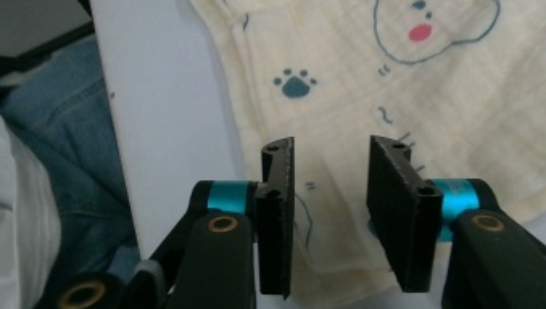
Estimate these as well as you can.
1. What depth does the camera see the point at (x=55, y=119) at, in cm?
Seen from the camera, the point at (x=55, y=119) lies at a depth of 30.6cm.
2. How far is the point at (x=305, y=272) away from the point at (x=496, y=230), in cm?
The distance separating the point at (x=305, y=272) and the point at (x=496, y=230) is roughly 6.3cm.
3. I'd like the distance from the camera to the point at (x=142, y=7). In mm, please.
The camera is separated from the point at (x=142, y=7) by 211mm.
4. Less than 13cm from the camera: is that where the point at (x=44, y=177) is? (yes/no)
No.
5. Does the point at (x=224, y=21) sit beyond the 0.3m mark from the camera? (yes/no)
No.
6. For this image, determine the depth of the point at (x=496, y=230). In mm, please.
The camera sees the point at (x=496, y=230) at a depth of 61mm.
